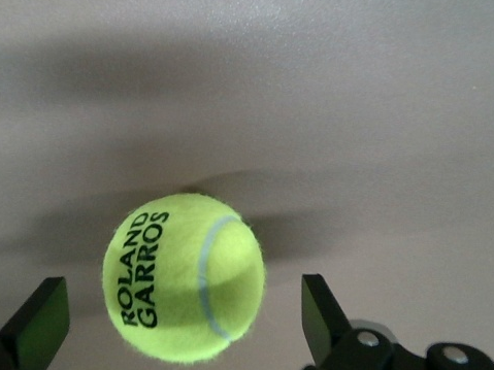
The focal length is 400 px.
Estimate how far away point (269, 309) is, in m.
0.212
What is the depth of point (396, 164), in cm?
19.6
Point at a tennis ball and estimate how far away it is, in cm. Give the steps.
Pixel: (183, 272)
Edge pixels: (166, 197), (201, 360)
Size in the image = √((201 − 166)² + (360 − 197)²) = 167 px
True size ≈ 6.3 cm
Depth = focal length × true size / size in the image = 400 × 6.3 / 167 = 15.1 cm
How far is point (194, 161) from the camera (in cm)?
19.1
